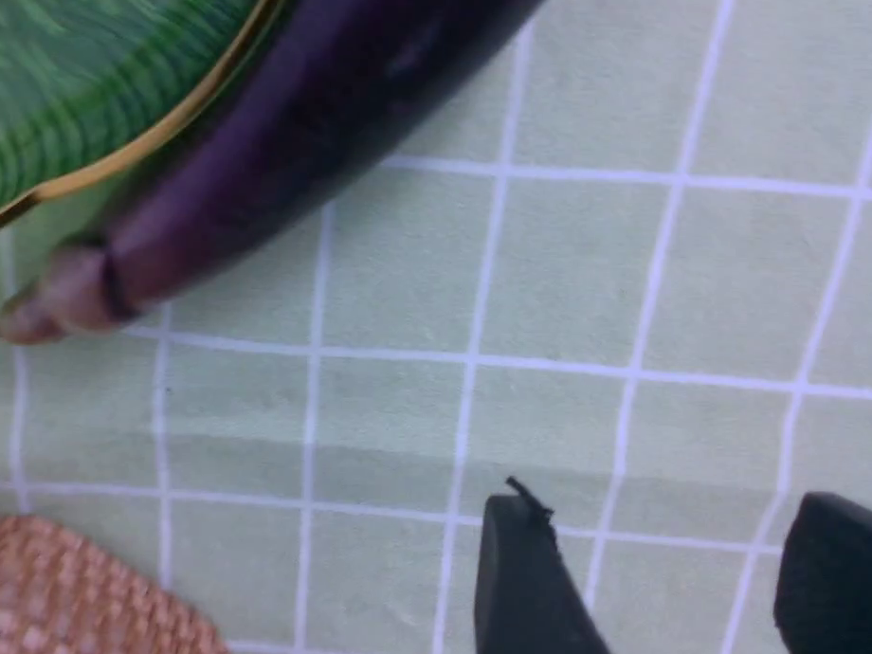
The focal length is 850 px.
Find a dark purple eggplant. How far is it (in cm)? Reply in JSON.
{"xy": [284, 133], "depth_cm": 17.1}
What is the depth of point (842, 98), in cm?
19.5
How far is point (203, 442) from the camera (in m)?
0.24
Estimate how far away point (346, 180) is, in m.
0.18
